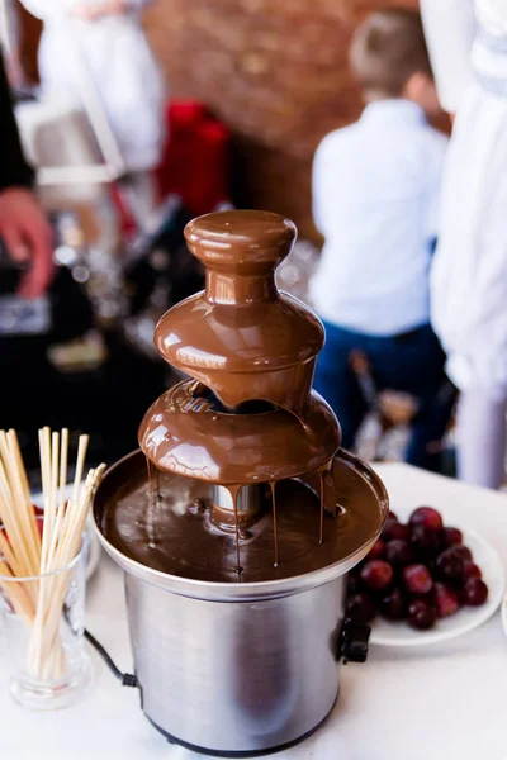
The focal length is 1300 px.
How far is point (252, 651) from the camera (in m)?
0.742
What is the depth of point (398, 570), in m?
0.896
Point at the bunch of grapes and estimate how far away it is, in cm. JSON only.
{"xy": [416, 574], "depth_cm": 88.0}
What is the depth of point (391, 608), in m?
0.879
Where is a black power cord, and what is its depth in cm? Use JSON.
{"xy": [109, 663], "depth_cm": 84.6}
